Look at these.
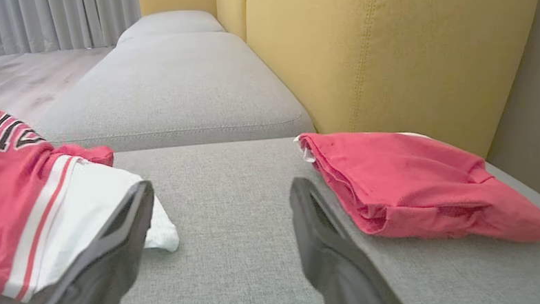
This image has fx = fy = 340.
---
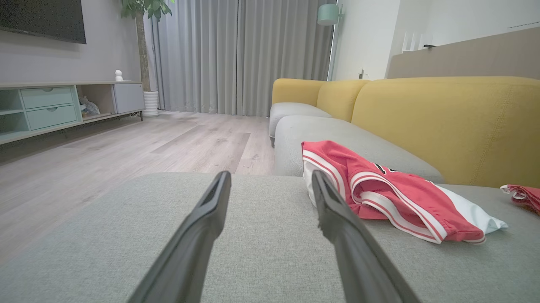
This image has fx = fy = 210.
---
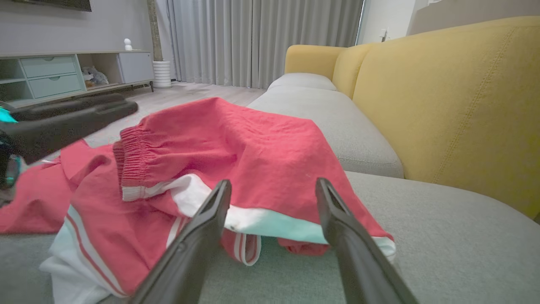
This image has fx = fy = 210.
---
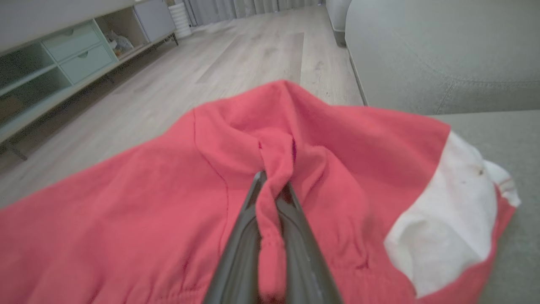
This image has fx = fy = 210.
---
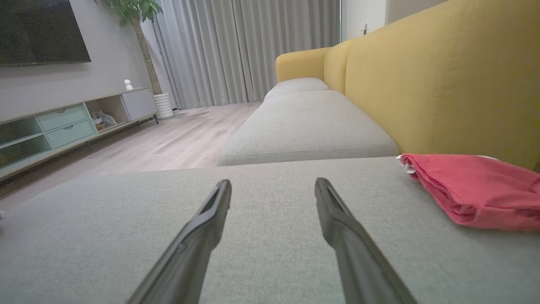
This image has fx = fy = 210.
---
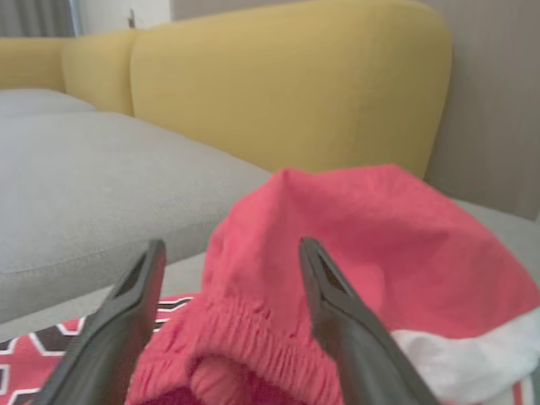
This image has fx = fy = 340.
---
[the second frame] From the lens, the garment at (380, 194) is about 0.309 meters away.
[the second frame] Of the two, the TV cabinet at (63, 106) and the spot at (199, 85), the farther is the spot at (199, 85).
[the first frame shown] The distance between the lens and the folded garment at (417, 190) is 0.274 meters.
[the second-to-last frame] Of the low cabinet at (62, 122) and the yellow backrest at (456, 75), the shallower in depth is the yellow backrest.
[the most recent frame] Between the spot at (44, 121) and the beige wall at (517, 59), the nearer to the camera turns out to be the beige wall at (517, 59).
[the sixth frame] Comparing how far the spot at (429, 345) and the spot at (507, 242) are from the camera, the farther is the spot at (507, 242).
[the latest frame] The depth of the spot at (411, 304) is 0.178 meters.
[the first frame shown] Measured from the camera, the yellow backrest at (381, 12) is 0.545 meters away.
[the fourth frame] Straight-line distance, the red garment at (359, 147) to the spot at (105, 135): 1.402 meters.
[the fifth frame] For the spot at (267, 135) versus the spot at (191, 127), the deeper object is the spot at (191, 127).
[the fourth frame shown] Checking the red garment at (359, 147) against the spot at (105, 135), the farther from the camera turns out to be the spot at (105, 135).
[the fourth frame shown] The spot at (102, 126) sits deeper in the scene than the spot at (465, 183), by 1.099 meters.
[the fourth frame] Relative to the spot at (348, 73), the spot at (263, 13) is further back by 1.732 meters.
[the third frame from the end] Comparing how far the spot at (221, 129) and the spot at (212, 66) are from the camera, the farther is the spot at (212, 66).
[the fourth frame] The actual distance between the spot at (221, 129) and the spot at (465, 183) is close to 0.140 meters.
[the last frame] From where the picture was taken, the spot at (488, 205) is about 0.792 meters away.
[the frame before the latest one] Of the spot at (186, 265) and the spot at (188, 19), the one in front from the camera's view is the spot at (186, 265).
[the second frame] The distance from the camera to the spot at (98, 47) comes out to 2.257 meters.
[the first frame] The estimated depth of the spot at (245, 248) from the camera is 0.259 meters.
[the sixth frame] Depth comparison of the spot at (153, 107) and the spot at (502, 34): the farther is the spot at (153, 107).
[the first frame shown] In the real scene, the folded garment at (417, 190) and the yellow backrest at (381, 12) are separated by 0.365 meters, point to point.
